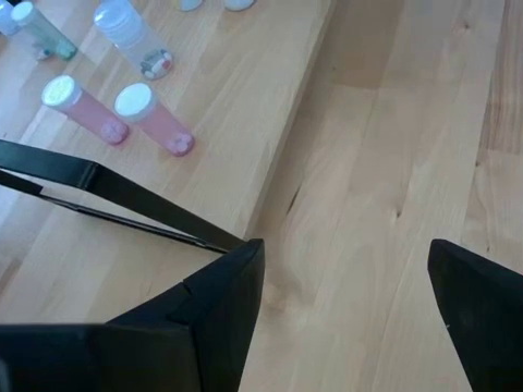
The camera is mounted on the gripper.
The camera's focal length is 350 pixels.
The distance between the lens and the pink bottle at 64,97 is 25.0 centimetres.
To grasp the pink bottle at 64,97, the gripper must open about 2.3 centimetres.
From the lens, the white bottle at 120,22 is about 27.3 centimetres away.
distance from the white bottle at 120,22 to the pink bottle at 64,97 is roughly 7.5 centimetres
